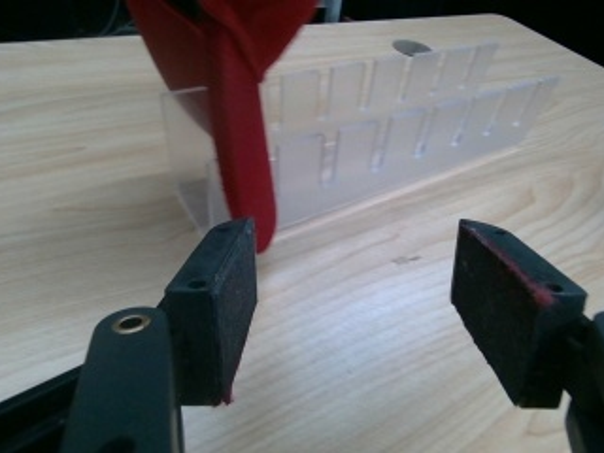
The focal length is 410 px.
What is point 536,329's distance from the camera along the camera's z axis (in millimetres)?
68

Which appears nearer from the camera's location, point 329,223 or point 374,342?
point 374,342

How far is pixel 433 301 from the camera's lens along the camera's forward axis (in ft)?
0.76

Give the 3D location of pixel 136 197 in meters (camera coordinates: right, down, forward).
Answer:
(-0.105, -0.019, 0.264)

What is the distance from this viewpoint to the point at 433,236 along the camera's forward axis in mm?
269

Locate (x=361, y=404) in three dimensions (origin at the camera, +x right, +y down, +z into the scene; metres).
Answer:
(0.028, 0.083, 0.188)

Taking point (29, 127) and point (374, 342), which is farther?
point (29, 127)

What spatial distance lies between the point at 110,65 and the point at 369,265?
0.985 ft

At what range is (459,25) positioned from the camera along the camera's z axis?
56.6 centimetres

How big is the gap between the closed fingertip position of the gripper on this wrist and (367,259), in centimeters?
14.1

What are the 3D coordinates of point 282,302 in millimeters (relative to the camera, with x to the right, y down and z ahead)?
(-11, 42, 221)

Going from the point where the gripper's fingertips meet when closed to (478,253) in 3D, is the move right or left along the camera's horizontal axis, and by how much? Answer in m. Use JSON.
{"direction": "right", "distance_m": 0.025}

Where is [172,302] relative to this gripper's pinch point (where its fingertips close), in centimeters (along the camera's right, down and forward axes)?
(-3.6, 0.7, -4.0)

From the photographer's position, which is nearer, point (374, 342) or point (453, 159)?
point (374, 342)

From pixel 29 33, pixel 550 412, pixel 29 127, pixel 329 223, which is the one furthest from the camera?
pixel 29 33

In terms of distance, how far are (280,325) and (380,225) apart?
0.332 feet

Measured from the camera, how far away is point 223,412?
0.589ft

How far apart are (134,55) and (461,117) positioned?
0.997 ft

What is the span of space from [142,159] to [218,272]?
239mm

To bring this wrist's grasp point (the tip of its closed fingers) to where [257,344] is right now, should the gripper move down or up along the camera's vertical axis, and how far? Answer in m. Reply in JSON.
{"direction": "down", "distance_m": 0.053}

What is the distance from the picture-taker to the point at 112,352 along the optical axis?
0.06 metres

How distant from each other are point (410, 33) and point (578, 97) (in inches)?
8.45

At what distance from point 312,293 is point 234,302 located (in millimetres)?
147

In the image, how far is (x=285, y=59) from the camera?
0.42 meters

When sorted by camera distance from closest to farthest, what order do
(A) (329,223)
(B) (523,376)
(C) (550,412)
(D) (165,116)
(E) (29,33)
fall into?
1. (B) (523,376)
2. (C) (550,412)
3. (D) (165,116)
4. (A) (329,223)
5. (E) (29,33)

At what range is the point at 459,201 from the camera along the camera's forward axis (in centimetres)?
29.8

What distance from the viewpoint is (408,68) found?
31.3 centimetres
